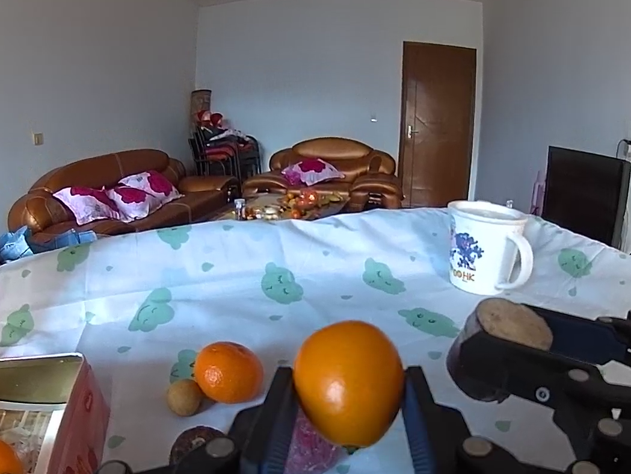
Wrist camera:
How far does the camera sit from the orange located at [347, 368], in millimetres?
Answer:
around 101 millimeters
Can you tell me whether the small tan fruit located at [184, 395] or the white mug is closer to the camera?
Answer:
the small tan fruit
To grasp the orange located at [347, 368], what opening width is needed, in millimetres?
Answer:
around 32 millimeters
